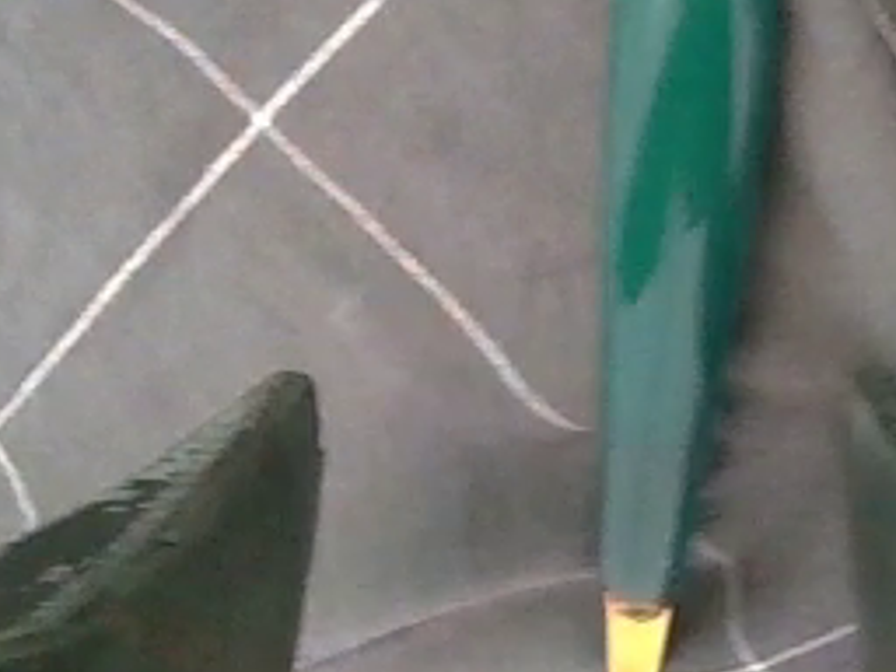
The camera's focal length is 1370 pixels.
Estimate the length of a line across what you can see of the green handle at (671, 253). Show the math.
Physical size ≈ 1.5 cm
Edge pixels: (604, 249), (751, 258)
Apparent size = √((751 - 604)² + (258 - 249)²) = 147 px
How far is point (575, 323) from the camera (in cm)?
16.0
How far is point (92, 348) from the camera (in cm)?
19.5
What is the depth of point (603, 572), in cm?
17.9
